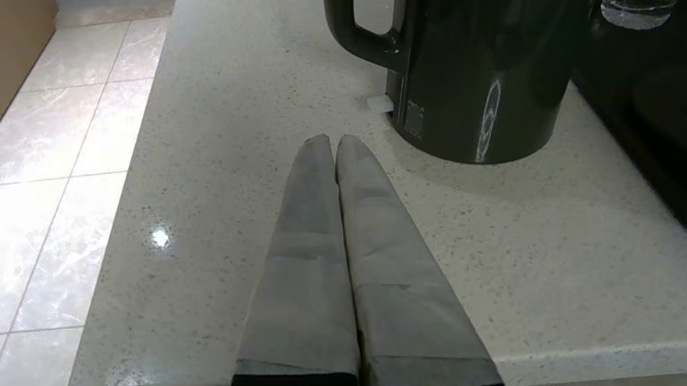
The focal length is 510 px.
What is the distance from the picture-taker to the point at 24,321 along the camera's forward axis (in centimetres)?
132.2

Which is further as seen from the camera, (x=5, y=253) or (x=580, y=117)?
(x=5, y=253)

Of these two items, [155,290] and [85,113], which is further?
[85,113]

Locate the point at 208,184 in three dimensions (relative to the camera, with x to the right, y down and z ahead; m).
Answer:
(-0.111, -0.007, 0.412)

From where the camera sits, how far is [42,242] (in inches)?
60.35

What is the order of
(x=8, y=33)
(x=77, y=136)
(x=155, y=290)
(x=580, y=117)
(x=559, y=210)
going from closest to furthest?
(x=155, y=290)
(x=559, y=210)
(x=580, y=117)
(x=77, y=136)
(x=8, y=33)

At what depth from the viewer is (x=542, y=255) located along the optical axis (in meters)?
0.361

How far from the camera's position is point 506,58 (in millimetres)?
363

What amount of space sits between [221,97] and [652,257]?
382 mm

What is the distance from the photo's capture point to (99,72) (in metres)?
2.384

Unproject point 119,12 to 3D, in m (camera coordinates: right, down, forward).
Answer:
(-1.346, -1.084, 2.920)

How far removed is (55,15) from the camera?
111.27 inches

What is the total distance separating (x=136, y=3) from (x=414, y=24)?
3.162 metres

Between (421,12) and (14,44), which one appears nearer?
(421,12)

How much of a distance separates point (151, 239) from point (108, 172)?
1586 mm

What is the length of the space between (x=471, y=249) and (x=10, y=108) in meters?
2.405

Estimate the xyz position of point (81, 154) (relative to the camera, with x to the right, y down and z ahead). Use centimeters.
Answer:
(-100.5, -14.9, 186.6)

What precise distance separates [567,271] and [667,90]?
0.725ft

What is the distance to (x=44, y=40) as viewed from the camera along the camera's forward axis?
262.2cm

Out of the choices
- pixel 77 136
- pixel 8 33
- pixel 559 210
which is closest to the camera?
pixel 559 210

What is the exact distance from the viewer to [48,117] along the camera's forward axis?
2076 mm

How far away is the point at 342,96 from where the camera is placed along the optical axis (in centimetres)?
50.4

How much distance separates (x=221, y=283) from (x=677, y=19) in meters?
0.561
